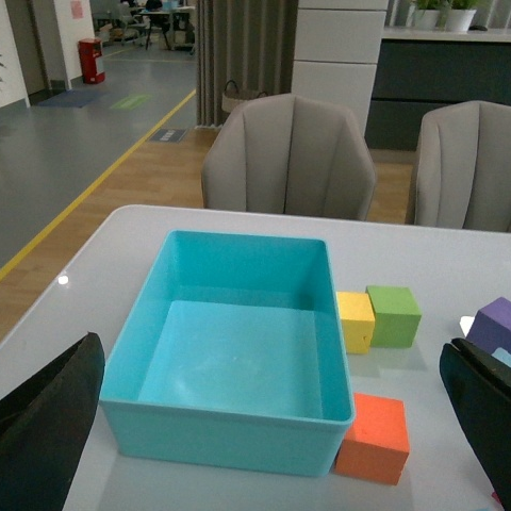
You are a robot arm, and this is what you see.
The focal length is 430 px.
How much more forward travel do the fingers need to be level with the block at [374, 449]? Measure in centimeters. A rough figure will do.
That'd be 18 cm.
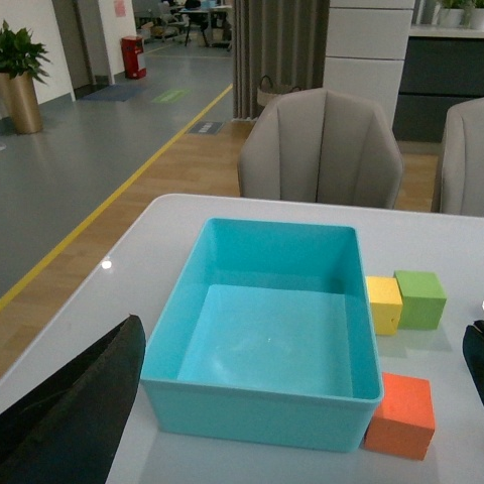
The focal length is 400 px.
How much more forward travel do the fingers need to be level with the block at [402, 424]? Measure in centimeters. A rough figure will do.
That'd be 18 cm.
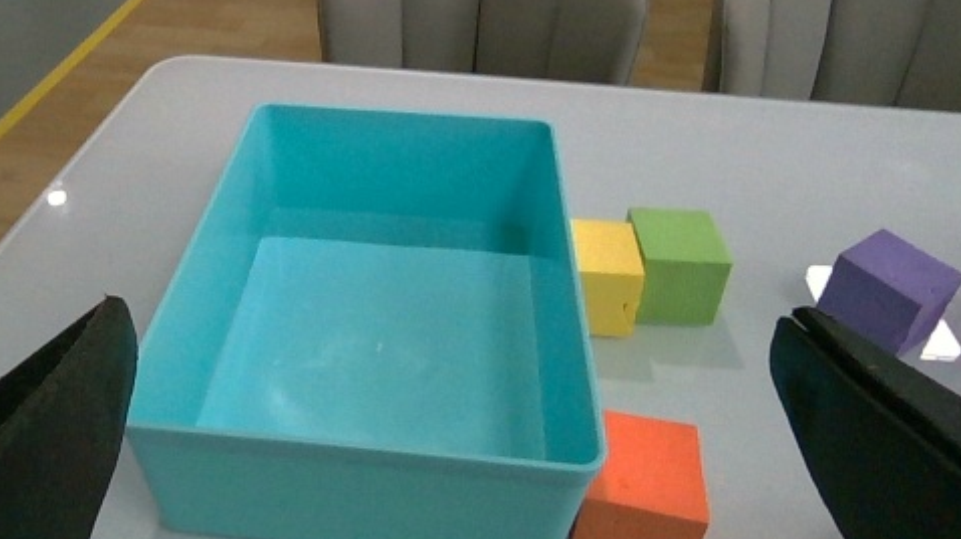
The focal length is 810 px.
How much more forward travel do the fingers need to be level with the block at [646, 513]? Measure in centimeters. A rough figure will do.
That'd be 18 cm.
